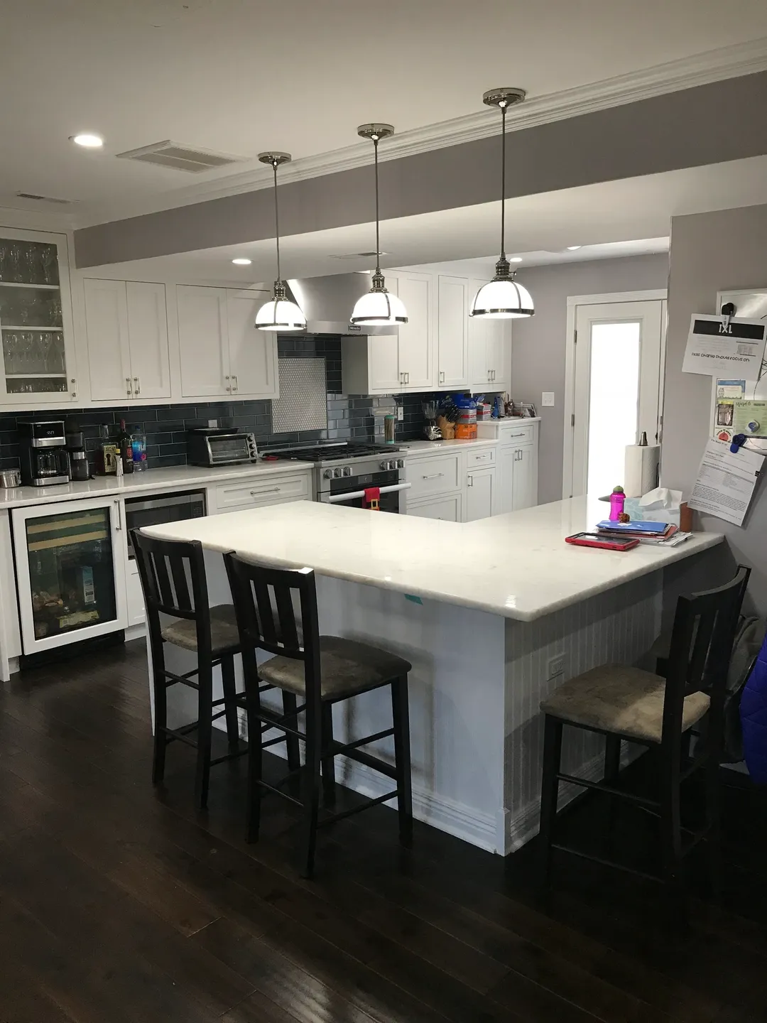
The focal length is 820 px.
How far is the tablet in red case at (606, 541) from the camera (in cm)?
300.0
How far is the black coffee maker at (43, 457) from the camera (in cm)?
464.5
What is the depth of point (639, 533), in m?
3.088
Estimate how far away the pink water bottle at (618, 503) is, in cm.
325.6
